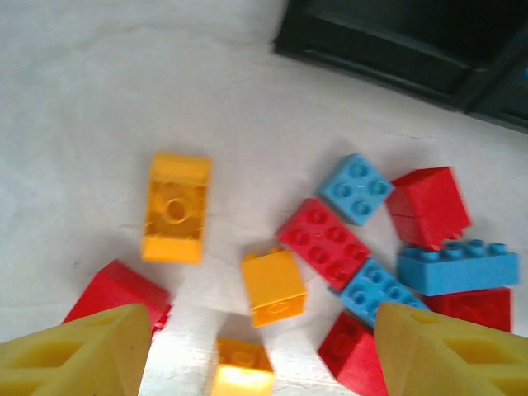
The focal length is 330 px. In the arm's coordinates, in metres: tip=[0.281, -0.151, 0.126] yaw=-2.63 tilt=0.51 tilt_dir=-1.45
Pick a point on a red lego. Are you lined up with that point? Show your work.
Red lego: at (314, 233)
Spot straight below the gripper: (224, 259)
Error right in the picture ≈ 0.050 m
Error up in the picture ≈ 0.017 m
Picture right, in the arm's axes = (cos(yaw), sin(yaw)) = (cos(-2.63), sin(-2.63)) = (-0.872, -0.490)
Picture up, in the arm's axes = (-sin(yaw), cos(yaw)) = (0.490, -0.872)
Move = error right × picture right + error up × picture up = 0.050 × (-0.872, -0.490) + 0.017 × (0.490, -0.872) = (-0.035, -0.039) m
Goal = tip + move = (0.281, -0.151) + (-0.035, -0.039) = (0.246, -0.190) m
Length of the move = √((-0.035)² + (-0.039)²) = 0.052 m
Lined up (within 0.02 m)? 0.052 ≥ 0.02, so no
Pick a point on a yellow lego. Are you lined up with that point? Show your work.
Yellow lego: at (176, 201)
Spot straight below the gripper: (224, 259)
Error right in the picture ≈ -0.027 m
Error up in the picture ≈ 0.035 m
Picture right, in the arm's axes = (cos(yaw), sin(yaw)) = (cos(-2.63), sin(-2.63)) = (-0.872, -0.490)
Picture up, in the arm's axes = (-sin(yaw), cos(yaw)) = (0.490, -0.872)
Move = error right × picture right + error up × picture up = -0.027 × (-0.872, -0.490) + 0.035 × (0.490, -0.872) = (0.041, -0.017) m
Goal = tip + move = (0.281, -0.151) + (0.041, -0.017) = (0.322, -0.168) m
Length of the move = √(0.041² + (-0.017)²) = 0.044 m
Lined up (within 0.02 m)? 0.044 ≥ 0.02, so no
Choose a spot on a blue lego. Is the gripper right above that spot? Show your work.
Blue lego: at (468, 266)
Spot straight below the gripper: (224, 259)
Error right in the picture ≈ 0.141 m
Error up in the picture ≈ -0.005 m
Picture right, in the arm's axes = (cos(yaw), sin(yaw)) = (cos(-2.63), sin(-2.63)) = (-0.872, -0.490)
Picture up, in the arm's axes = (-sin(yaw), cos(yaw)) = (0.490, -0.872)
Move = error right × picture right + error up × picture up = 0.141 × (-0.872, -0.490) + (-0.005) × (0.490, -0.872) = (-0.125, -0.065) m
Goal = tip + move = (0.281, -0.151) + (-0.125, -0.065) = (0.156, -0.216) m
Length of the move = √((-0.125)² + (-0.065)²) = 0.141 m
Lined up (within 0.02 m)? 0.141 ≥ 0.02, so no
